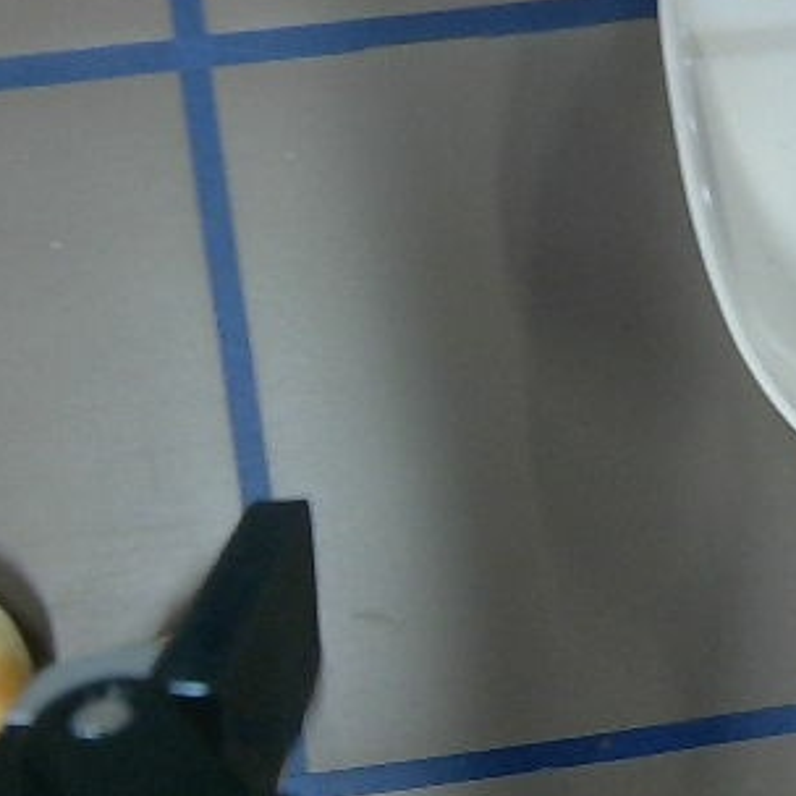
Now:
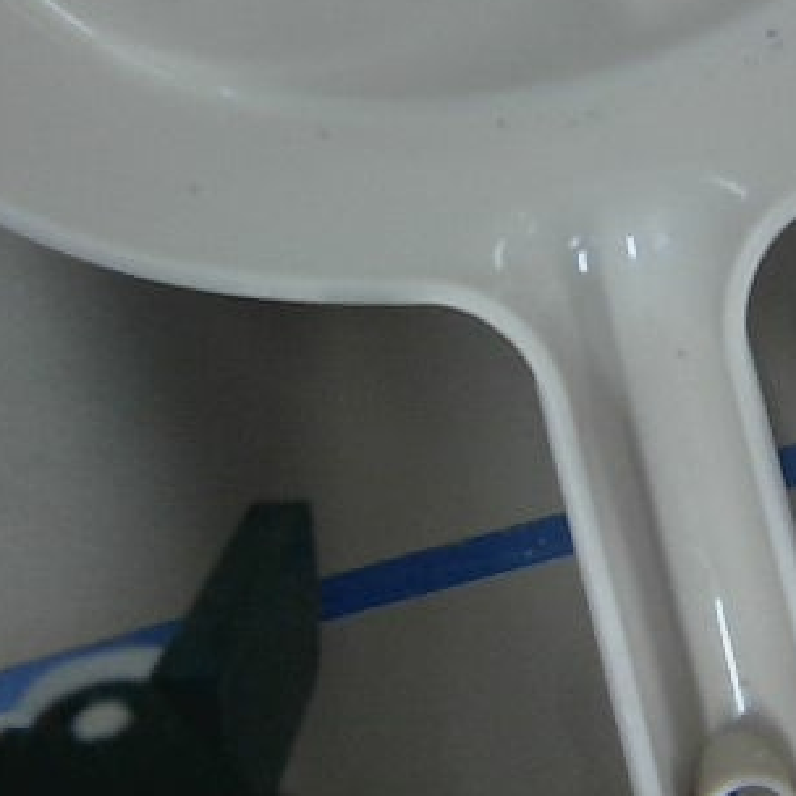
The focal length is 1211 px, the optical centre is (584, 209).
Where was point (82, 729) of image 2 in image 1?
on the gripper
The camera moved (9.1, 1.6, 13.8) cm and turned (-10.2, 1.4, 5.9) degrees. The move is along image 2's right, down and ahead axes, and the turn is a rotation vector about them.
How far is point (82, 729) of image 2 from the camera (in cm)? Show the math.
Match in image 1: it moves with the camera, so can't triangulate
Depth by eye ≈ 9.1 cm
